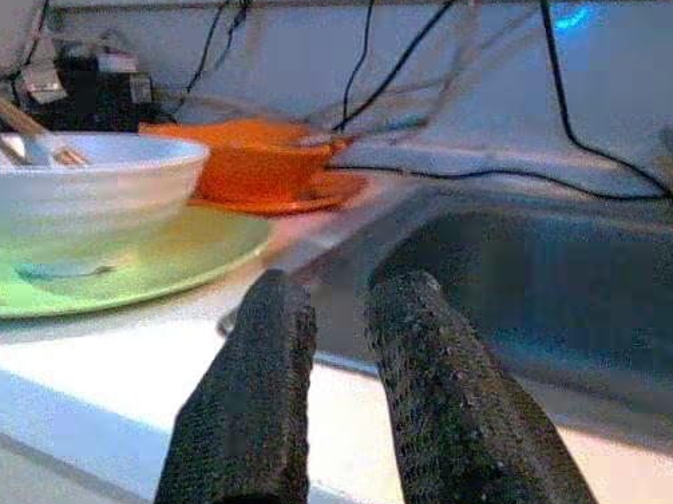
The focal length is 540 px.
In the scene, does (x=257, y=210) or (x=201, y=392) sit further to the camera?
(x=257, y=210)

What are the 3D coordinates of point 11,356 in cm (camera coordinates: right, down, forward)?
(-14.4, 4.6, 22.9)

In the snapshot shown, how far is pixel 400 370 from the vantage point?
8.2 cm

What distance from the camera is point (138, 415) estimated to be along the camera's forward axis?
0.201 metres

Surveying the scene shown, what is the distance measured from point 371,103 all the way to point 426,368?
0.624 meters

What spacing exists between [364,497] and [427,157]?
0.540m

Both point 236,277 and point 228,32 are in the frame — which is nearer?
point 236,277

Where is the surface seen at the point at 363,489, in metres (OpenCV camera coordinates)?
(0.008, 0.075, 0.169)

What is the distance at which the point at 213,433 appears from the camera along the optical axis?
6.2 centimetres

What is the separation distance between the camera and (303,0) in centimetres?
66.6

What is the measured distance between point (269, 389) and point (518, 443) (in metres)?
0.030

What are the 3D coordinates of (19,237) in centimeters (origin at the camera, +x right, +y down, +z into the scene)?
(-15.8, -0.7, 25.9)

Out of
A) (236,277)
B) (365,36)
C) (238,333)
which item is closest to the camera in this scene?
(238,333)

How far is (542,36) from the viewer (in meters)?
0.571

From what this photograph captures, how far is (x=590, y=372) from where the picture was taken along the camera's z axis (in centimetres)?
56.1

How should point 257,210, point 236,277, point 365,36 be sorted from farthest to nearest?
1. point 365,36
2. point 257,210
3. point 236,277

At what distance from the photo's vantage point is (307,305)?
0.094 m

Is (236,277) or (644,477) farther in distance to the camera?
(236,277)

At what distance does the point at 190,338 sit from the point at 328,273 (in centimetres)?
11.6

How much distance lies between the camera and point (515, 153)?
627mm

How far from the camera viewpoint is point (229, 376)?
0.070 m

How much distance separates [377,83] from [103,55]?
0.393 m

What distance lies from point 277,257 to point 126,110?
0.483 m
